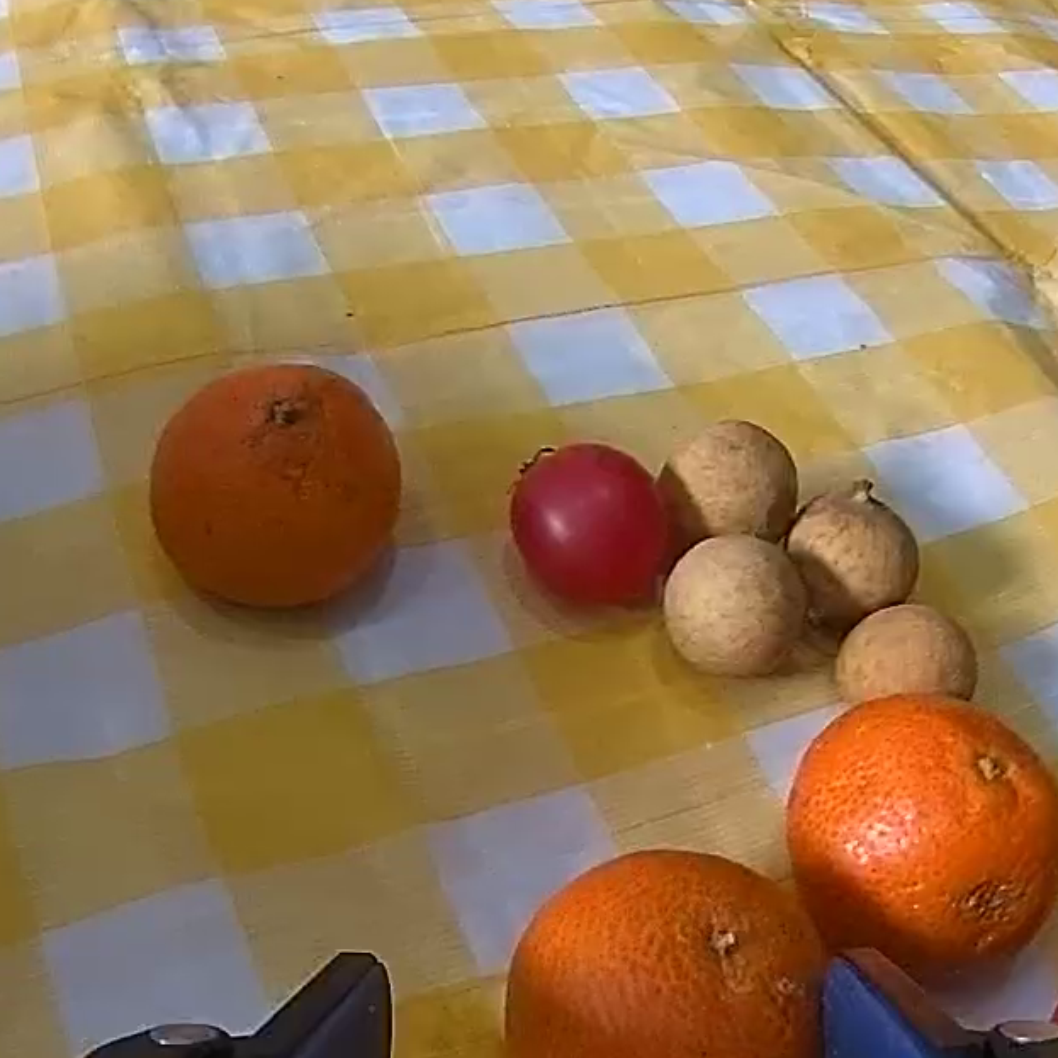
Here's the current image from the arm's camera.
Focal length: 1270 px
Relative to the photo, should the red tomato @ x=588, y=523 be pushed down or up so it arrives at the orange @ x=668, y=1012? down
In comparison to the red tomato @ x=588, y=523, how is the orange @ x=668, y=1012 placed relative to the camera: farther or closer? closer
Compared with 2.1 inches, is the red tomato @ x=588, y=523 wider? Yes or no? No.
